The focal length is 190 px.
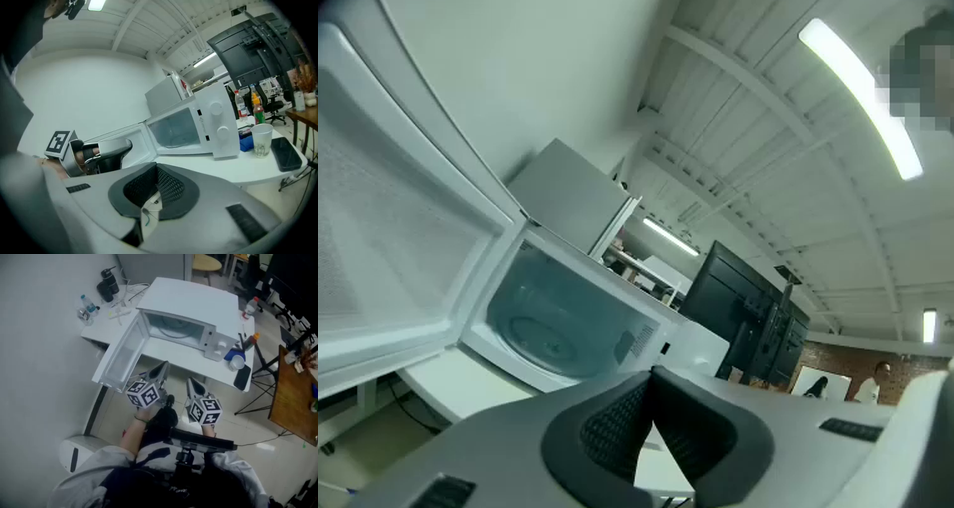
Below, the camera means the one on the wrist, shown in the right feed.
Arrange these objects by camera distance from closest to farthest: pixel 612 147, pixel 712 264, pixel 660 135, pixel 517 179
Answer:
pixel 517 179 → pixel 712 264 → pixel 612 147 → pixel 660 135

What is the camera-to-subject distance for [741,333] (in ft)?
3.761

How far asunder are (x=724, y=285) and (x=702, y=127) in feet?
5.496

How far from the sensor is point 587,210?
894 mm

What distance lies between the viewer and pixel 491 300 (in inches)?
12.31

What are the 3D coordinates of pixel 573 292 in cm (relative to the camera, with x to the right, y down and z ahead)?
(-18.6, 11.1, 54.3)

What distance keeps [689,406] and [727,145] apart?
2.307 metres

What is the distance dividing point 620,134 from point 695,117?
2.606 ft

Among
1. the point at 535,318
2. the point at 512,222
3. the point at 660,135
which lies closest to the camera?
the point at 512,222

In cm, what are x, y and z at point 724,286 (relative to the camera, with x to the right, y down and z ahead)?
(59.0, 21.4, 116.7)

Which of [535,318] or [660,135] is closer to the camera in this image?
[535,318]

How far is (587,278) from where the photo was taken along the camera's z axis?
1.035 feet

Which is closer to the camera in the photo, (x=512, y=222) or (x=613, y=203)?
(x=512, y=222)

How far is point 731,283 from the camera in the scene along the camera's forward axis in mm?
1184

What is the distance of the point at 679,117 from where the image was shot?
1.817 metres

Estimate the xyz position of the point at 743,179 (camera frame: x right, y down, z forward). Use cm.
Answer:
(123.5, -90.8, 199.0)

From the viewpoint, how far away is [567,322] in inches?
20.66

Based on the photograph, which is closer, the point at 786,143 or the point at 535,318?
the point at 535,318

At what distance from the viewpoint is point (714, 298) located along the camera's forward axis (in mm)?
1135

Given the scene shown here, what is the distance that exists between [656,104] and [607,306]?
86.18 inches

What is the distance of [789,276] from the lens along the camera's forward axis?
133.6 cm

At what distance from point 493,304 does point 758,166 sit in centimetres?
237.1

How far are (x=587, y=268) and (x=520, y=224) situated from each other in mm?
126
